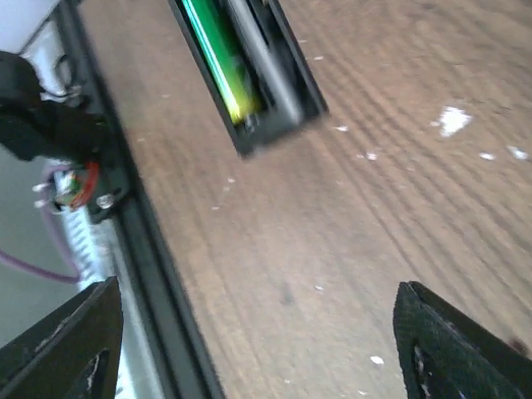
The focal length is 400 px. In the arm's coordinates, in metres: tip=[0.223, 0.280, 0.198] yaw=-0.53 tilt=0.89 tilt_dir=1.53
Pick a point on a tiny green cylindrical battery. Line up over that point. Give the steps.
Tiny green cylindrical battery: at (215, 35)
Going straight down, the gripper lands at: (423, 299)
Gap right in the image ≈ -0.011 m
Gap up in the image ≈ 0.072 m
Image right, in the arm's axes = (cos(yaw), sin(yaw)) = (cos(-0.53), sin(-0.53)) = (0.863, -0.506)
Image up, in the arm's axes = (-sin(yaw), cos(yaw)) = (0.506, 0.863)
Move = gap right × image right + gap up × image up = -0.011 × (0.863, -0.506) + 0.072 × (0.506, 0.863) = (0.027, 0.068) m
New position = tip + move = (0.223, 0.280) + (0.027, 0.068) = (0.250, 0.348) m
Length of the move = √(0.027² + 0.068²) = 0.073 m
Lined up before the move (within 0.02 m)? 0.073 ≥ 0.02, so no
